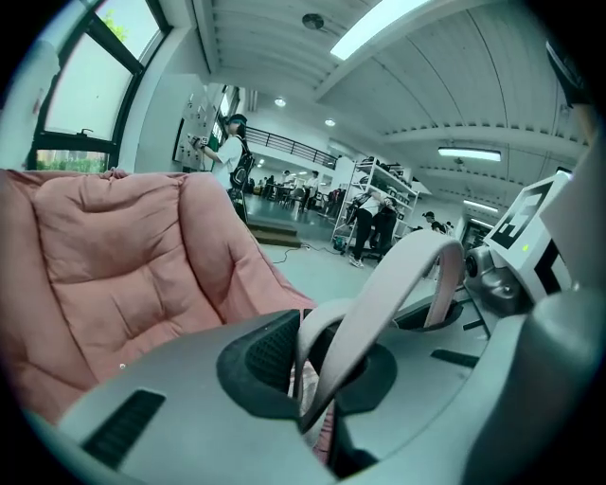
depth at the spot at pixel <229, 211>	0.40 metres
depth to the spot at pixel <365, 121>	2.50 metres
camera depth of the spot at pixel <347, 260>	2.55 metres
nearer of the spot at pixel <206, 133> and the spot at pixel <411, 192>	the spot at pixel <206, 133>
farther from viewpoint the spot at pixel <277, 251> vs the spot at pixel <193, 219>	the spot at pixel <277, 251>
